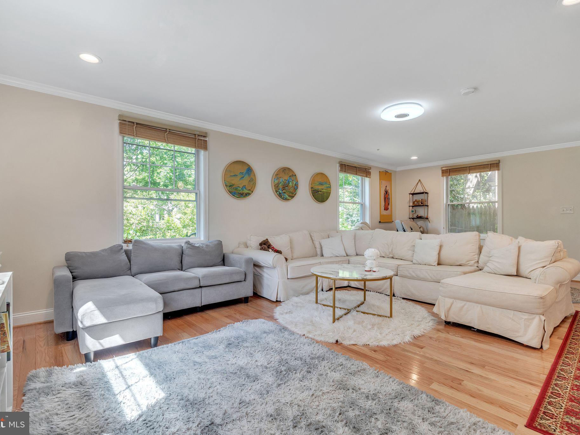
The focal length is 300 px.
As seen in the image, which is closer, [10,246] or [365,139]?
[10,246]

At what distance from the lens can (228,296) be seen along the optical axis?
3.60 metres

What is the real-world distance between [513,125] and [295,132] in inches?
120

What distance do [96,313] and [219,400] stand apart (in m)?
1.19

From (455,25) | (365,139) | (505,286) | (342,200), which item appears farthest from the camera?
(342,200)

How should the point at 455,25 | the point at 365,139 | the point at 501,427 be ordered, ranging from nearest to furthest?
1. the point at 501,427
2. the point at 455,25
3. the point at 365,139

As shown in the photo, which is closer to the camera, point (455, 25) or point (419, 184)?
point (455, 25)

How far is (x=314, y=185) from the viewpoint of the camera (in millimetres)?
5709

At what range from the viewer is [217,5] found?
1868mm

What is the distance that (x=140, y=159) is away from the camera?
146 inches

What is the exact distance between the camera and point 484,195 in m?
6.19

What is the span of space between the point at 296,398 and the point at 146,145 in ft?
11.0

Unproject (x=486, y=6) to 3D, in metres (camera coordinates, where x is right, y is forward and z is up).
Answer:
(1.21, 1.86, 1.30)

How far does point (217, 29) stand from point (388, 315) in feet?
10.3

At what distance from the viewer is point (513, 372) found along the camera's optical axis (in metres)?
2.18

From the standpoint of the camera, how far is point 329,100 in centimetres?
337

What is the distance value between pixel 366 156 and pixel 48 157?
5301 mm

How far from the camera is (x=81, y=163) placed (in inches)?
127

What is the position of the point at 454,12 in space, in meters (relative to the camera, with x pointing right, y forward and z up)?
(1.05, 1.91, 1.30)

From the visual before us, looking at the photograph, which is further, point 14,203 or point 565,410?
point 14,203

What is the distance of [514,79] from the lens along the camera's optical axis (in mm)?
2801

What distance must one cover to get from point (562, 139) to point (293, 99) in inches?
183

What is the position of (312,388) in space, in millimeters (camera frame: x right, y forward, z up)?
(144, 1891, -1083)
